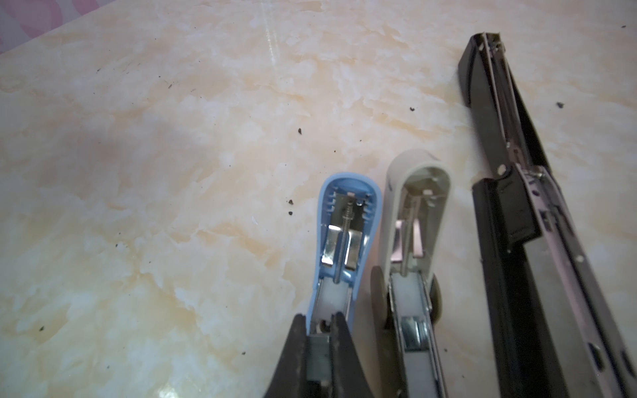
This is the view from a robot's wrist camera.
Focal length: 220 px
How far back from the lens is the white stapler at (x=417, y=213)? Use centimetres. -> 9.4 cm
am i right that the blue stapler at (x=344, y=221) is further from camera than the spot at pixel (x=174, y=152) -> Nope
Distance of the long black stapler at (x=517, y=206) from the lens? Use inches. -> 4.8 in
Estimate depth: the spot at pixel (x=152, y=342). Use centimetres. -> 11.9 cm
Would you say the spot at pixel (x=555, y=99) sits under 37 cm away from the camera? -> Yep
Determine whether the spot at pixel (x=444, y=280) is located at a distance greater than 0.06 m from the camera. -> Yep
